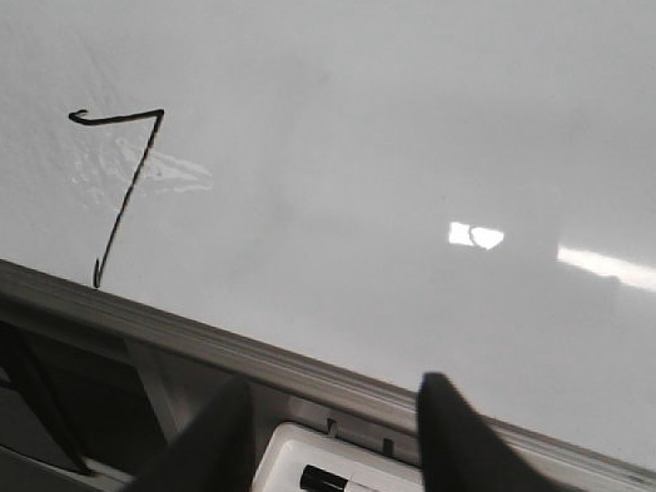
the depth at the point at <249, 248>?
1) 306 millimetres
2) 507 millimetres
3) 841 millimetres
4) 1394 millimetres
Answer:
1) 306 millimetres
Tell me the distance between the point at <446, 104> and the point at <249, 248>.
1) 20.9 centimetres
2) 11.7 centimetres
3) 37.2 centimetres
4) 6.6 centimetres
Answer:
2) 11.7 centimetres
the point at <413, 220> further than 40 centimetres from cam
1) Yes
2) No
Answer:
2) No
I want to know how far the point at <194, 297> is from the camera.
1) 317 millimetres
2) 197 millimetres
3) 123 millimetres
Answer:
1) 317 millimetres
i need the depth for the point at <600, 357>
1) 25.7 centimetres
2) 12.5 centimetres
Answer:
1) 25.7 centimetres
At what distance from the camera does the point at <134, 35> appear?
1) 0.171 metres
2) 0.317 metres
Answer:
2) 0.317 metres
